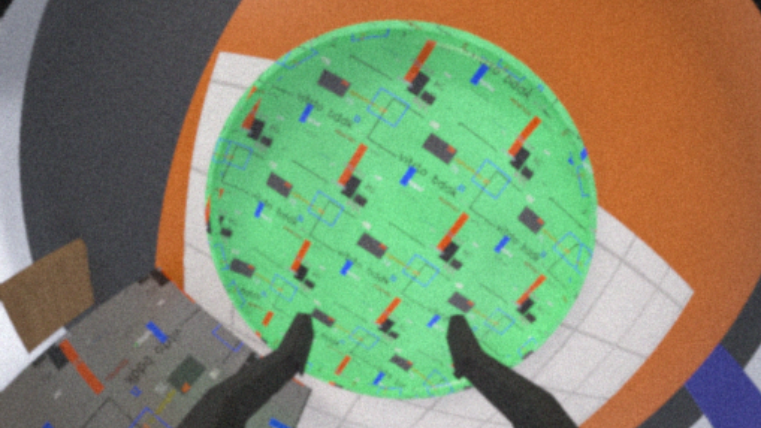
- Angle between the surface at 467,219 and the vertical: 90°
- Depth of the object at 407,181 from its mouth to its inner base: 13 mm
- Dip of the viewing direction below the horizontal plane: 73°
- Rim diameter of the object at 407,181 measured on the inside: 203 mm
